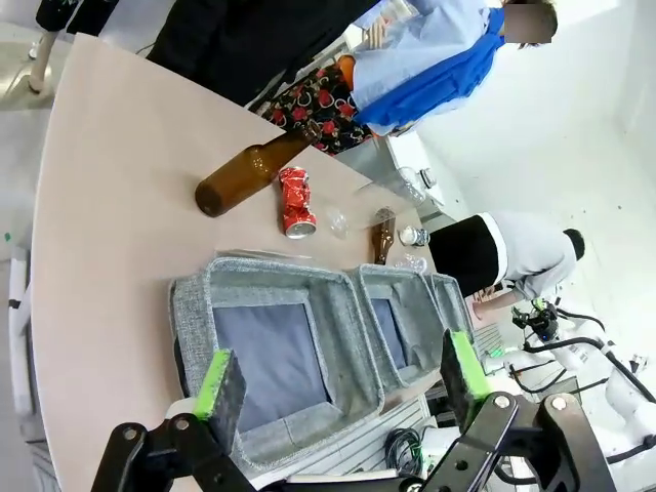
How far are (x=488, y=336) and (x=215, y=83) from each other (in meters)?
2.271

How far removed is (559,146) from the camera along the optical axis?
314.1 cm

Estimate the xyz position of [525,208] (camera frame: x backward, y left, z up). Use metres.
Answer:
(-3.273, -1.924, 0.421)

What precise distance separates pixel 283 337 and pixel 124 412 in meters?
0.258

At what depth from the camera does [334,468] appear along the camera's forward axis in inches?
26.72

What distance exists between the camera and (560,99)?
269.7 cm

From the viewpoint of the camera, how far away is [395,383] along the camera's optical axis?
0.545 m

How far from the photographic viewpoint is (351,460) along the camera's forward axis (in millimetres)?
732

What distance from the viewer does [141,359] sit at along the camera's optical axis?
13.21 inches

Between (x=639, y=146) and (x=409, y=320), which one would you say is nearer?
(x=409, y=320)

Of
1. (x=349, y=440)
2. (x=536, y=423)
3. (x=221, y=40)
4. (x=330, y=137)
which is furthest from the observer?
(x=330, y=137)

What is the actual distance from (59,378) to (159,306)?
0.143m

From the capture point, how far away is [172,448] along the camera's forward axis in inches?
3.41

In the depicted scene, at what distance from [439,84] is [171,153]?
950 millimetres

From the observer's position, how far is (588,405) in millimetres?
2515

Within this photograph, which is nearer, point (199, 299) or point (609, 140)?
point (199, 299)

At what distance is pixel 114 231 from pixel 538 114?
11.634ft

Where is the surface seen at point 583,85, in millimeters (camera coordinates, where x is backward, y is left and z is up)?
(-2502, -2260, 1470)

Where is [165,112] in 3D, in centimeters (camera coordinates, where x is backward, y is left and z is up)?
(-48.7, 24.0, 20.6)

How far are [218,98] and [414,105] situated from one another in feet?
2.577

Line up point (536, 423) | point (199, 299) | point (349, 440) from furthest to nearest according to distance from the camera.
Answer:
1. point (349, 440)
2. point (199, 299)
3. point (536, 423)

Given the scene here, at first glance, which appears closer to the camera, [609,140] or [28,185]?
[28,185]

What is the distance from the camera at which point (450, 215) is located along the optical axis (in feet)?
7.641
